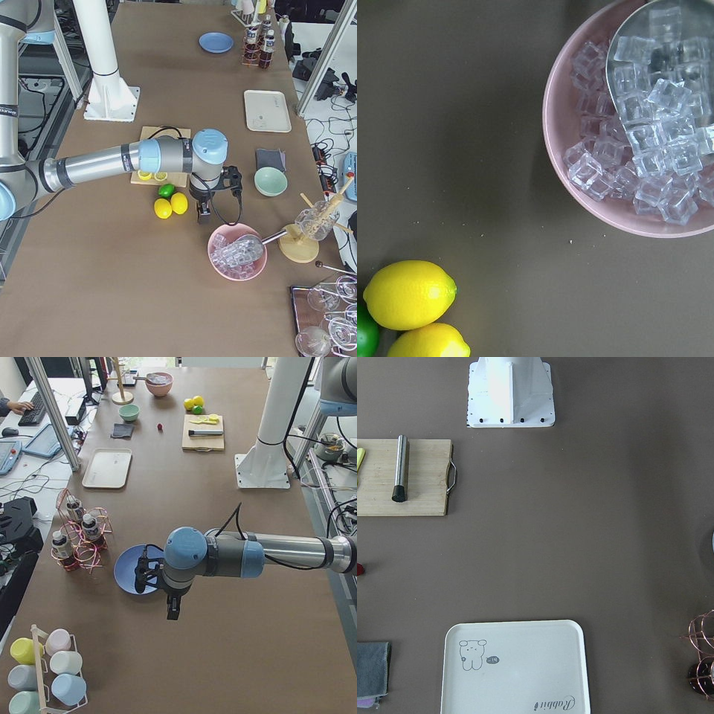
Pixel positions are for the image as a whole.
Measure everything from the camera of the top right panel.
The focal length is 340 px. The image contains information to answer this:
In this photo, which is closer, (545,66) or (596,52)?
(596,52)

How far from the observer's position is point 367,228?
38.2cm

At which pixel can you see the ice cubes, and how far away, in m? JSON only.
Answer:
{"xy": [641, 142], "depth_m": 0.296}

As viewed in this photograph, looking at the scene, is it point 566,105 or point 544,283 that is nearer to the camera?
point 566,105

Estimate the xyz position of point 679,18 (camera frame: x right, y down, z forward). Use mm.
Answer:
(115, -128, 279)

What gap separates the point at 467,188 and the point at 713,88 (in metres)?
0.256

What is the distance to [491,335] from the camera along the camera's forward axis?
38.7cm

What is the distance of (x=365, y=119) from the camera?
0.378 m

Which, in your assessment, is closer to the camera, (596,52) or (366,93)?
(596,52)

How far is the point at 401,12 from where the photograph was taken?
37.4 centimetres

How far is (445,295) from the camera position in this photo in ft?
1.123

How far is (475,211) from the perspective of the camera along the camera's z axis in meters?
0.382

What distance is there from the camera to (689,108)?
0.940ft

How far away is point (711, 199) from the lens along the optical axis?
304 mm

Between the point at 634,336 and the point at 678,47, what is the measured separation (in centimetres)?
30.1

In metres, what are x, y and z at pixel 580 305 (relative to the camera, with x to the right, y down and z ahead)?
(0.050, 0.141, 0.386)

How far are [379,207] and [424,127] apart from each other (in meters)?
0.104

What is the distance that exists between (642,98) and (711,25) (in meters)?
0.073
